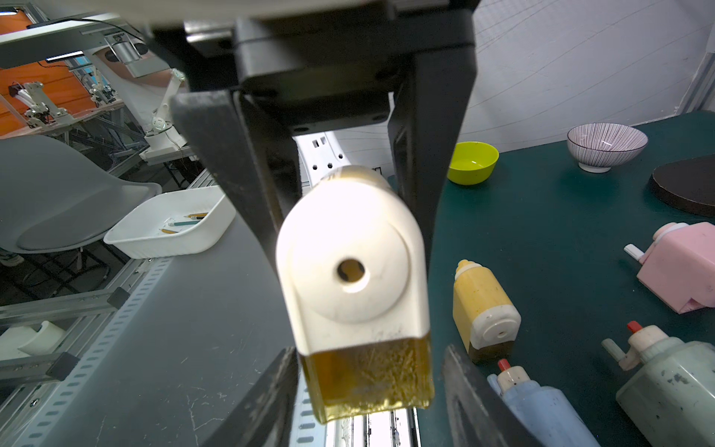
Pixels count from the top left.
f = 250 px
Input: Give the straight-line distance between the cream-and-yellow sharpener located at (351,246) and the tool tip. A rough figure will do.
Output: about 5 centimeters
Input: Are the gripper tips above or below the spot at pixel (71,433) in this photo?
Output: above
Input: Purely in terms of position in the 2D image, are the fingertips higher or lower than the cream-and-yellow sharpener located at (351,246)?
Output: lower
